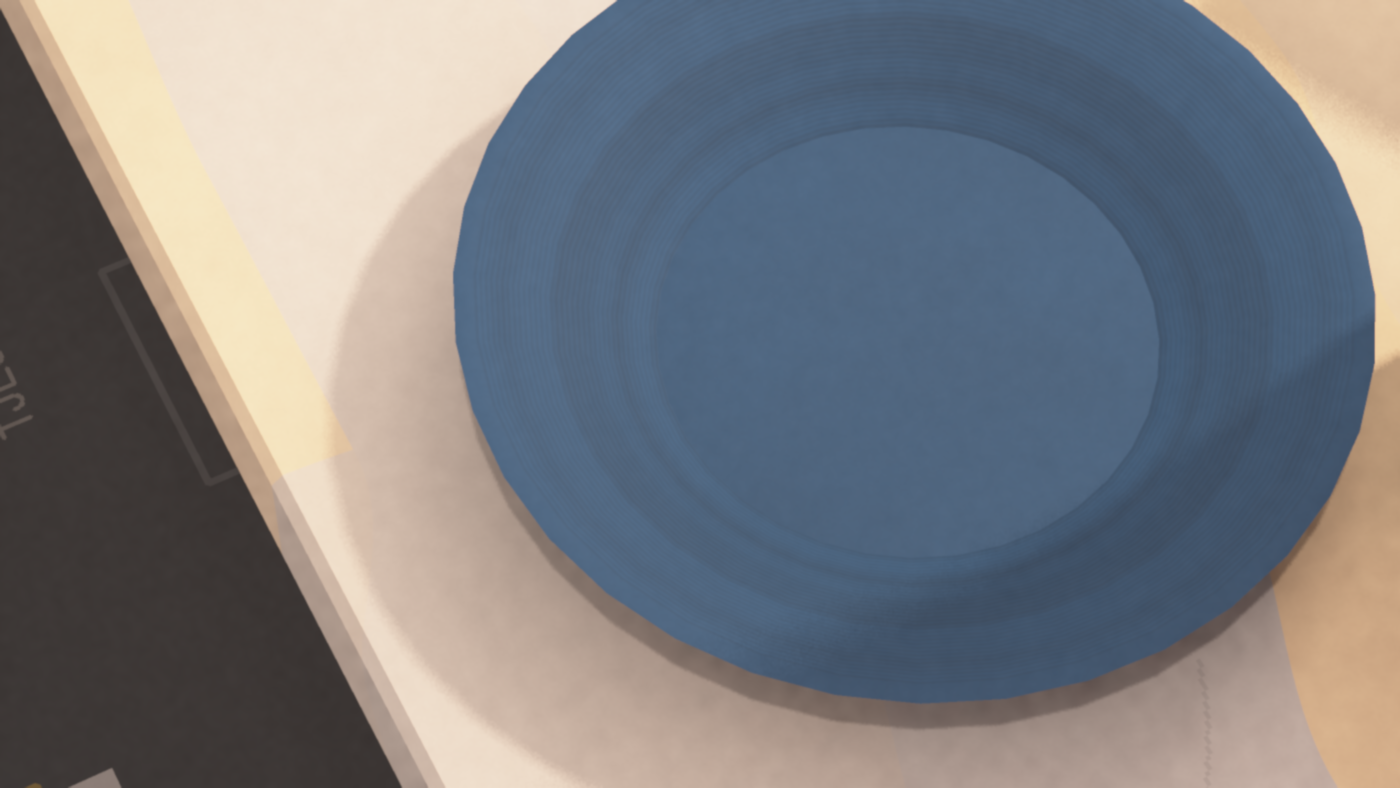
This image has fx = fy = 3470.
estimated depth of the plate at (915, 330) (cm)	55
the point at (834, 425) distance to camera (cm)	54
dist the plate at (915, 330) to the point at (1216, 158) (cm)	6
